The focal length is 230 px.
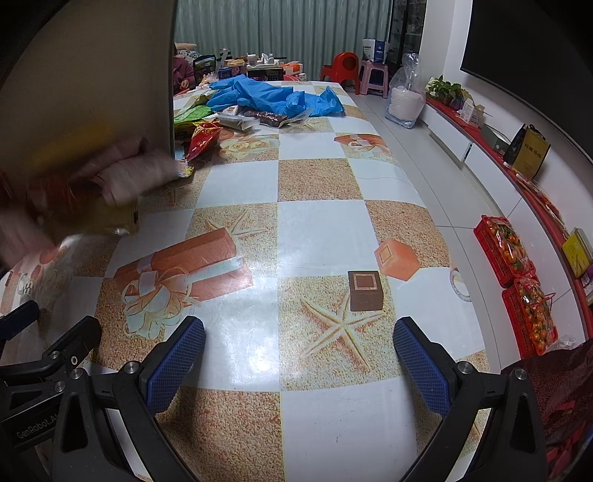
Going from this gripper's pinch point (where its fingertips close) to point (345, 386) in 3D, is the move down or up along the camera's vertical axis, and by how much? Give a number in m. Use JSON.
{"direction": "down", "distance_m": 0.027}

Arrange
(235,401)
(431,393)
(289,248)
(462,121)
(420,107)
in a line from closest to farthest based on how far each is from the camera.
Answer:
1. (431,393)
2. (235,401)
3. (289,248)
4. (462,121)
5. (420,107)

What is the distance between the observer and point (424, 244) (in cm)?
14.4

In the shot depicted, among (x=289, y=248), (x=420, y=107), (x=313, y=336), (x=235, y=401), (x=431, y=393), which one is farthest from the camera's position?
(x=420, y=107)

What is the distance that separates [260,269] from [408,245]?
0.324ft

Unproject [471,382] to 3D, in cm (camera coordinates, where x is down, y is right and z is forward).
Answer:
(4.4, 5.9, 5.2)

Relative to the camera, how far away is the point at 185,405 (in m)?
0.084

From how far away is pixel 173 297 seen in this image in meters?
0.119

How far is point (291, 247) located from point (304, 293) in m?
0.032

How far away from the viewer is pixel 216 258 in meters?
0.136

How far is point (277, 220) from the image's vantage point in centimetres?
15.5

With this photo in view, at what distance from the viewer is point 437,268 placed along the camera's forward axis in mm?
132

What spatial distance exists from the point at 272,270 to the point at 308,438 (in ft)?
0.306

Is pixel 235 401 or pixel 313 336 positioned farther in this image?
pixel 313 336

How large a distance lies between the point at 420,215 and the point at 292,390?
0.152 metres

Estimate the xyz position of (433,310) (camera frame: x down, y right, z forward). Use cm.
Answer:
(3.3, 8.0, 11.6)

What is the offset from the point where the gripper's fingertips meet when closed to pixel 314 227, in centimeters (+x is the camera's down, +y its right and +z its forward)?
(-5.4, 0.9, 2.1)

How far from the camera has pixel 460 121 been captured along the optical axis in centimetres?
115.7

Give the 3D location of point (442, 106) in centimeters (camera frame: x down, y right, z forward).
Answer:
(-123.6, 120.6, 133.4)

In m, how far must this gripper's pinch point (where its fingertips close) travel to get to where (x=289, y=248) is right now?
0.042

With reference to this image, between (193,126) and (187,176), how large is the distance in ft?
0.263

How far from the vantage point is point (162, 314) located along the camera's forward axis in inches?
4.41

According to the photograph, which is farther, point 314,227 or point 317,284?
point 314,227

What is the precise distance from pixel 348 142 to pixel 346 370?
0.220 m

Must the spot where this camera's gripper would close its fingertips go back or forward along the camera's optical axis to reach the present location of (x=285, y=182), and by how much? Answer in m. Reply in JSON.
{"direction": "forward", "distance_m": 0.050}

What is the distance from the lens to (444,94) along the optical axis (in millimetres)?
1337
